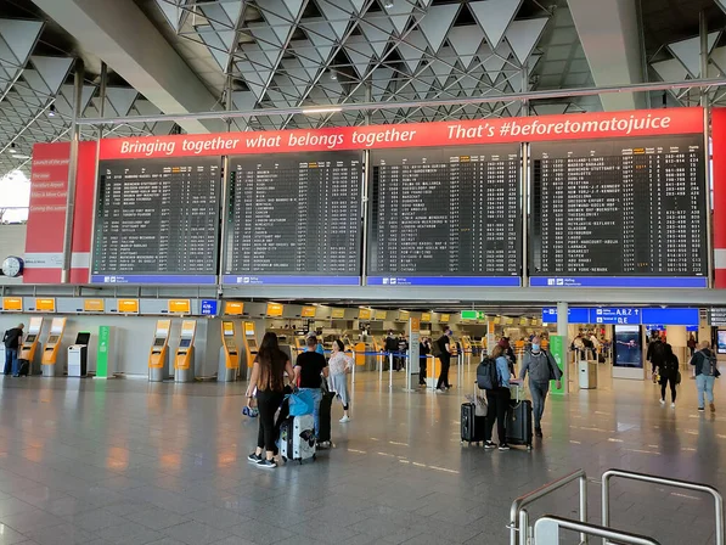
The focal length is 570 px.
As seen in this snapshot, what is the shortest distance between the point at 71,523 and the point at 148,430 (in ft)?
13.3

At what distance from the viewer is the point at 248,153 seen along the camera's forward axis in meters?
9.79

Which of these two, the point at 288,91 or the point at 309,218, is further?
the point at 288,91

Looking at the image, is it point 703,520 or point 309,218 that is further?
point 309,218

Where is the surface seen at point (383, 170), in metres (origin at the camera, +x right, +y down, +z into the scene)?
(0.33, -1.64, 9.22)

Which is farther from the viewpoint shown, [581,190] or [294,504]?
[581,190]

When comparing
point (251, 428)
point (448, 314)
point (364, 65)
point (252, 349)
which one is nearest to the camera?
point (251, 428)

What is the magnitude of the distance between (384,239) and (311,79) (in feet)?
24.4

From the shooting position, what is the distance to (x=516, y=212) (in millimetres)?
8698

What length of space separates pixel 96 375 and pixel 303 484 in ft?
43.1

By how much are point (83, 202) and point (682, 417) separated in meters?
11.9

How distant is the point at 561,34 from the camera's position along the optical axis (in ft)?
40.8

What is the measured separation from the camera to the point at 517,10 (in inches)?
430

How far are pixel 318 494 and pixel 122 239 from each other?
22.4 ft

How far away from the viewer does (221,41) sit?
1222cm

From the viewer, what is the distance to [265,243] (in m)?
9.57

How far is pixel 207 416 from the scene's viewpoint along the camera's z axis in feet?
31.4

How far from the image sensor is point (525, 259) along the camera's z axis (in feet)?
28.1

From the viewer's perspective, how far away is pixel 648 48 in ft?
41.3

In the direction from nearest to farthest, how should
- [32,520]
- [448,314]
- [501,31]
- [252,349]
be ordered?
[32,520] < [501,31] < [252,349] < [448,314]

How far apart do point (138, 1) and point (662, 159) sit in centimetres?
1046

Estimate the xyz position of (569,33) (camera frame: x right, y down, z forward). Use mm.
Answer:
(4462, -5158, 12341)

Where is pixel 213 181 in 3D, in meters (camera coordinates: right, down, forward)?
(-2.59, -1.57, 9.90)
